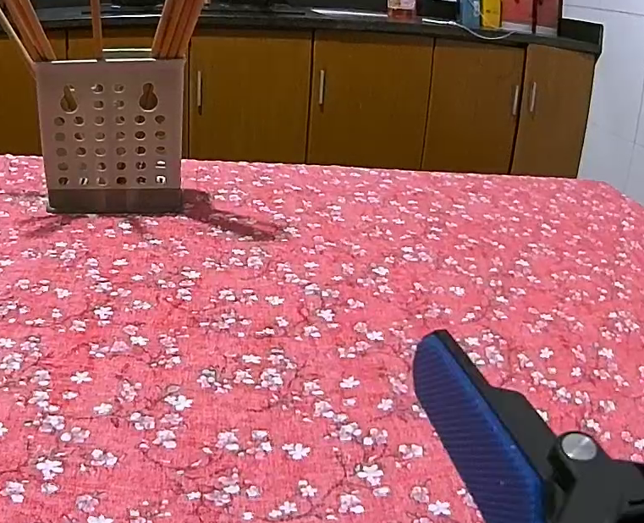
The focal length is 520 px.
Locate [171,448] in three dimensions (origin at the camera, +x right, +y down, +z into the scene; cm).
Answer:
(-6.6, 9.0, 22.9)

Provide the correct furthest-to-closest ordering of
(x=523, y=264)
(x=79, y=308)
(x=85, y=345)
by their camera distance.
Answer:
1. (x=523, y=264)
2. (x=79, y=308)
3. (x=85, y=345)

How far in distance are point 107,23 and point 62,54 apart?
0.17 m

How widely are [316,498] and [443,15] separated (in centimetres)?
223.9

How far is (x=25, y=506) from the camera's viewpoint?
0.589 feet

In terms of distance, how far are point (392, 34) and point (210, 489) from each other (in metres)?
1.56

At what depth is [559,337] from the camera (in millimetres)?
343

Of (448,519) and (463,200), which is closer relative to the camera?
(448,519)

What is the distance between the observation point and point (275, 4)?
5.639 feet

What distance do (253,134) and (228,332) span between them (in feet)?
4.40

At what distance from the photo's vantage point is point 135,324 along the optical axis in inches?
12.07

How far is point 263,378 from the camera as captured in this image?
284mm

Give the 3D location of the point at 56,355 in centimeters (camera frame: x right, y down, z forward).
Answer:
(-14.8, 5.8, 26.8)

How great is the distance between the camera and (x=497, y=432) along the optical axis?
8.7cm

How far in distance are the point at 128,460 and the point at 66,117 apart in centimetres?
30.4

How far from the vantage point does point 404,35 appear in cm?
153.4

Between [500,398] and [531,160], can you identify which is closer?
[500,398]

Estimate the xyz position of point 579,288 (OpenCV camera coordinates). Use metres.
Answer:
(0.224, 0.029, 0.412)

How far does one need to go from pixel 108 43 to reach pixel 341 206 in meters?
1.18

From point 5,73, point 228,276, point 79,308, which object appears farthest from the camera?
point 5,73

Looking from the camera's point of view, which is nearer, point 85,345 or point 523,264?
point 85,345

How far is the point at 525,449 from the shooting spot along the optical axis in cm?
8.2

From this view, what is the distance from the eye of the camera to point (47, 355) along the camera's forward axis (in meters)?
0.27
